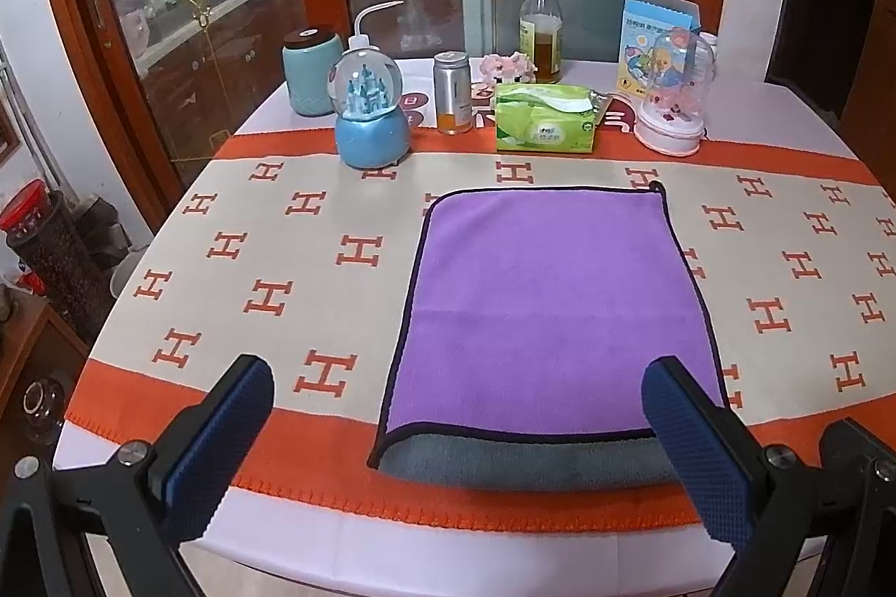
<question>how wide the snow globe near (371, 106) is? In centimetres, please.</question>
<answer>8</answer>
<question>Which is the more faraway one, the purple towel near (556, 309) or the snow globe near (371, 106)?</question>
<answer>snow globe</answer>
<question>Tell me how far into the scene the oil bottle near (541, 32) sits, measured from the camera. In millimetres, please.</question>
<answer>681</answer>
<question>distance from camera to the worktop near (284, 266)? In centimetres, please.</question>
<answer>46</answer>
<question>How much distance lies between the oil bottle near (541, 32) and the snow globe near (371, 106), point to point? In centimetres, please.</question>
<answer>34</answer>
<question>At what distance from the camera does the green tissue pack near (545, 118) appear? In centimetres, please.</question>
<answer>55</answer>
